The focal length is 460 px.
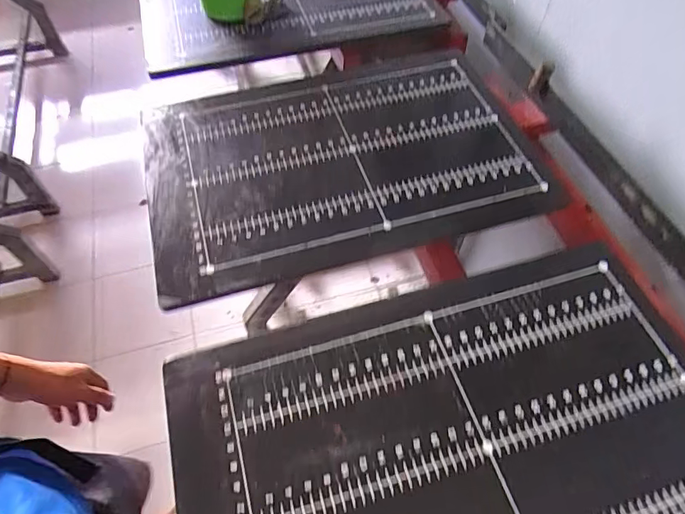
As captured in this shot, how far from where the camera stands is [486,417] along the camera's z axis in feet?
1.672

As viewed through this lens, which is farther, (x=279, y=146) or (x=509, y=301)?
(x=279, y=146)

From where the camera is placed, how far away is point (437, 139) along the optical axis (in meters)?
0.776

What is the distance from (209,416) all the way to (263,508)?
0.113 metres

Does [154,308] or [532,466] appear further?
[154,308]

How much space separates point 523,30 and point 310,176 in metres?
0.572

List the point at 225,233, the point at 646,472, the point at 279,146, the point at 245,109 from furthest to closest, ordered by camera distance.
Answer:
the point at 245,109, the point at 279,146, the point at 225,233, the point at 646,472

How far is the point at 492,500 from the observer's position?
1.518 feet

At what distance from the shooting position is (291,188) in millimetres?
728

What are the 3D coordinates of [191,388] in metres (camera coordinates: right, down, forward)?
(-0.171, 0.149, 0.527)

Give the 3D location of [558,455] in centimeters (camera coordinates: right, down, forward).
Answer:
(22.8, 20.9, 49.0)

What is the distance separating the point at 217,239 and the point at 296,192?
5.65 inches

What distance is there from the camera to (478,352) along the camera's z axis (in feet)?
1.820

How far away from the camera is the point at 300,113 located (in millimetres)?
811

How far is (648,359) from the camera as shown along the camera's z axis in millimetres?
547

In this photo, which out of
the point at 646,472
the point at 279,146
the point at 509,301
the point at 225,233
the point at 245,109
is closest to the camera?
the point at 646,472

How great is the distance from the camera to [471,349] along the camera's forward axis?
55.6 cm

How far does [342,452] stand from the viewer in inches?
19.34

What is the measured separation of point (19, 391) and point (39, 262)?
1.339 meters

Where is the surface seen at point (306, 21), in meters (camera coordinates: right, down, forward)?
(-0.080, -0.518, 1.022)

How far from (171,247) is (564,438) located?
540mm

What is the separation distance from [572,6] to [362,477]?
907 millimetres

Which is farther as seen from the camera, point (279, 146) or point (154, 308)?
point (154, 308)
